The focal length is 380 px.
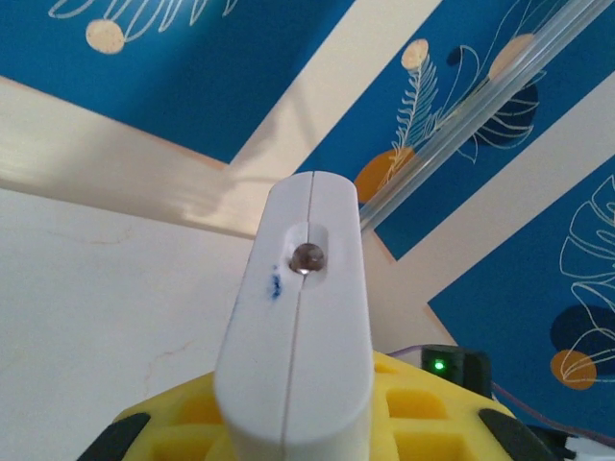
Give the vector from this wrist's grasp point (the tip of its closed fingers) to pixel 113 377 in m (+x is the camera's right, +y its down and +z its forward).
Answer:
(-0.195, 0.113, 0.279)

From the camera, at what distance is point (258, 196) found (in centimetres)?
68.0

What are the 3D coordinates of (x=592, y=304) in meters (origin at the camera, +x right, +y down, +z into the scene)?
(0.465, 0.123, 0.612)

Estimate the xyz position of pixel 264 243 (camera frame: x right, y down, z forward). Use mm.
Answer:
(-8, 2, 70)

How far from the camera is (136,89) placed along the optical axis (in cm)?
45.1

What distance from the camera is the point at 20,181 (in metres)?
0.46

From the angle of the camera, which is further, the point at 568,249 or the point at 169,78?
the point at 568,249

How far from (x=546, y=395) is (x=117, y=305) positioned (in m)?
0.67

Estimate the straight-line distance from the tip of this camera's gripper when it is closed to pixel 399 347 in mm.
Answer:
748

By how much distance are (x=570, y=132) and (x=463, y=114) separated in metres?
0.19

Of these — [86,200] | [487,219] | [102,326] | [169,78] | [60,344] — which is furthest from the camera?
[487,219]

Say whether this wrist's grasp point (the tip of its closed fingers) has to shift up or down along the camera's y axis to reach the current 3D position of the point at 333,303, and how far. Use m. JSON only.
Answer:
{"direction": "up", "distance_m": 0.023}

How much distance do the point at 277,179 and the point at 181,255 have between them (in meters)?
0.21

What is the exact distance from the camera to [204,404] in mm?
69

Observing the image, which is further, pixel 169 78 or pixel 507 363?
pixel 507 363

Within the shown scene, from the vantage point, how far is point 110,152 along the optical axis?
492 millimetres

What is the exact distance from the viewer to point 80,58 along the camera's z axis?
402mm

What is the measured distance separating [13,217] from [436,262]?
70.4 cm

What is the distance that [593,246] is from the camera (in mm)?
625

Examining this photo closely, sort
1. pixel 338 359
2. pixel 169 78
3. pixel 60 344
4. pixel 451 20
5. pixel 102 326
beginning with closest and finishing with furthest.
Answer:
pixel 338 359 < pixel 60 344 < pixel 102 326 < pixel 169 78 < pixel 451 20

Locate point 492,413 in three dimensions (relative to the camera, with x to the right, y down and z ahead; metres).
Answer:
(0.030, 0.030, 0.061)

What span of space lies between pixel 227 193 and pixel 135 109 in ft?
0.69

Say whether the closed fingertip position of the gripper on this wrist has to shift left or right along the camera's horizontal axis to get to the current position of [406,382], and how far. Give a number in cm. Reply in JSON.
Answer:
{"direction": "right", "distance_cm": 1.7}

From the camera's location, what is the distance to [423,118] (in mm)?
738

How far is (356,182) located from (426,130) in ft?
0.58

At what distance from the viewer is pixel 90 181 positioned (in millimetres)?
507

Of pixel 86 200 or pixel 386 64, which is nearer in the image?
pixel 86 200
